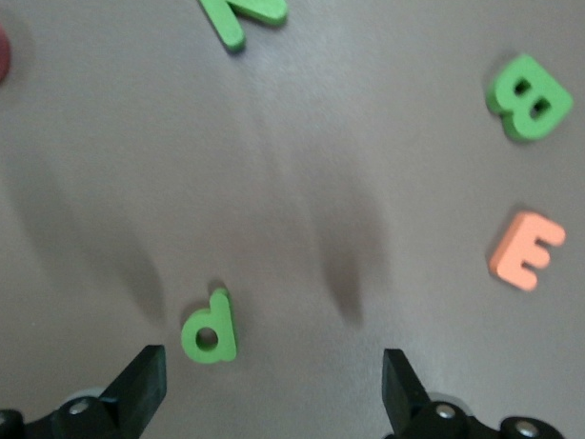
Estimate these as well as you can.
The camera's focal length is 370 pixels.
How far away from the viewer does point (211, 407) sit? Around 7.0 inches.
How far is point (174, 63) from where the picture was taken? Around 6.2 inches.
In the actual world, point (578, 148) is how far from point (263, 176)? Around 5.6 inches.
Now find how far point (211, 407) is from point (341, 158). Around 5.3 inches.
